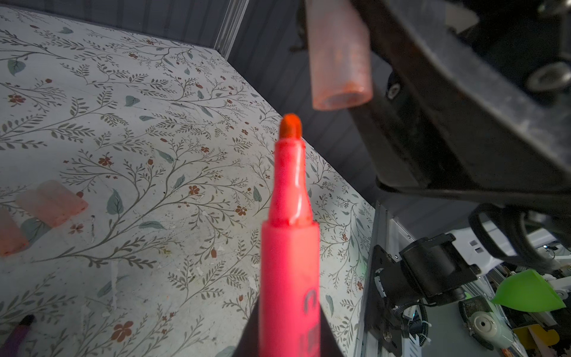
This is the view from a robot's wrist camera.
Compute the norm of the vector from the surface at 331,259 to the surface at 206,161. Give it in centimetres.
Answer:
27.6
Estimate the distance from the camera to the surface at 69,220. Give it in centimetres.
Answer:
19.4
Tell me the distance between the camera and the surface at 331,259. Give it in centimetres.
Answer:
36.9
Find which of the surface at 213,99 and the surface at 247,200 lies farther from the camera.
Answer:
surface at 213,99
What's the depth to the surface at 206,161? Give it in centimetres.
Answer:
34.1
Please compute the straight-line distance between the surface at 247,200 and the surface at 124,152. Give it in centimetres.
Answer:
18.2
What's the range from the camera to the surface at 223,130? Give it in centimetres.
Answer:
42.0
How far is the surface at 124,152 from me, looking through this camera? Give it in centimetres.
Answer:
26.8
